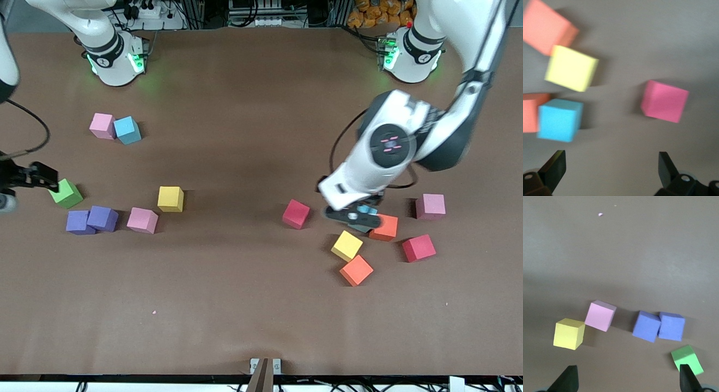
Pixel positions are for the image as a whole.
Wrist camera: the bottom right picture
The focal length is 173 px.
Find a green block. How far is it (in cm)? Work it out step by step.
Location: (687, 358)
Edges: (676, 367), (696, 357)
Apparent size = sqrt((696 - 676)**2 + (367 - 357)**2) = 22 px
Real size ~ 5.9 cm
Distance = focal length * real size / apparent size = 173 * 5.9 / 22 = 46.4 cm
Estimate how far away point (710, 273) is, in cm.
47.6
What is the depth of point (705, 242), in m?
0.465
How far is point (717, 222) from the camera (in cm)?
45.7
